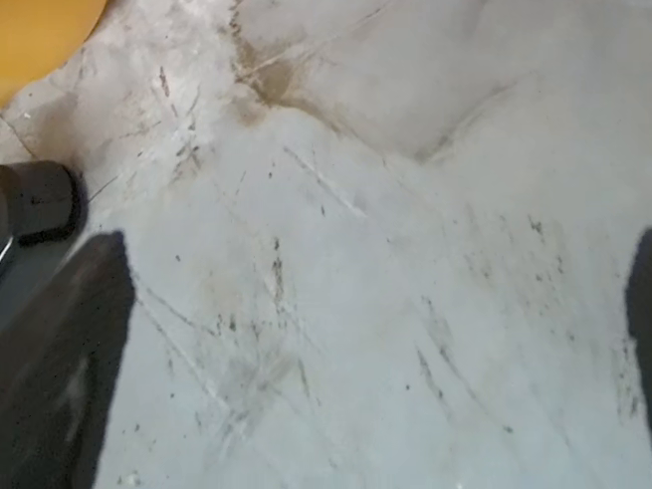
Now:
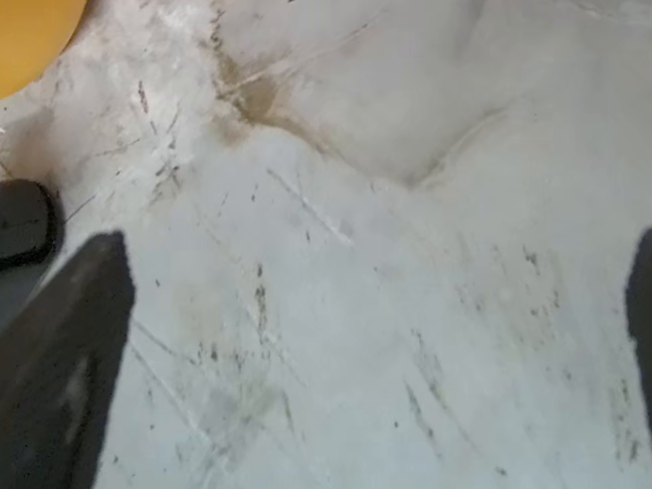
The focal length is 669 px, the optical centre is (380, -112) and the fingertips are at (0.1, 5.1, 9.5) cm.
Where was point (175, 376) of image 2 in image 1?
[194, 346]
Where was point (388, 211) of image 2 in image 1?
[400, 185]
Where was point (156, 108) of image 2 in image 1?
[177, 91]
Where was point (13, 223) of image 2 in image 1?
[41, 200]
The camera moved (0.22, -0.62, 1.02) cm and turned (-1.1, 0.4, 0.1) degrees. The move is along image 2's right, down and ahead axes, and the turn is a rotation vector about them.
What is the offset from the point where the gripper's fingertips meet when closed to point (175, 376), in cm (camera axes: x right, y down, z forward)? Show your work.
Same point in image 1: (194, 346)
Lens distortion: small
Without the rotation = (194, 346) rotated by (1.1, -0.4, -0.1) degrees = (192, 329)
Shift in y = 329 - 376 = -47 px
Pixels from centre = 329 - (-112) = 441 px
Depth = (focal length · move down - pixels from centre · move ahead) / shift = (669 · (-0.62) - 441 · 1.02) / (-47) = (-414.78 - 449.82) / (-47) = -864.6 / (-47) = 18.4 cm
Right of the camera ≈ -5.7 cm
Down from the camera ≈ 12.5 cm
From the fingertips = (right, down, depth) - fingertips = (-5.7, 12.5, 18.4) - (0.1, 5.1, 9.5) = (-5.8, 7.4, 8.9) cm
If I closed now, would that point be between the fingertips? no
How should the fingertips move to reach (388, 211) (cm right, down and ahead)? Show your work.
Same point in image 1: (400, 185)
Lens distortion: small
Without the rotation = (400, 185) rotated by (1.1, -0.4, -0.1) degrees = (396, 170)
Shift in y = 170 - 211 = -41 px
Pixels from centre = 170 - (-112) = 282 px
Depth = (focal length · move down - pixels from centre · move ahead) / shift = (669 · (-0.62) - 282 · 1.02) / (-41) = (-414.78 - 287.64) / (-41) = -702.42 / (-41) = 17.1 cm
Right of the camera ≈ 0.2 cm
Down from the camera ≈ 7.7 cm
From the fingertips = (right, down, depth) - fingertips = (0.2, 7.7, 17.1) - (0.1, 5.1, 9.5) = (0.1, 2.6, 7.6) cm
If I closed now, would that point be between the fingertips? no
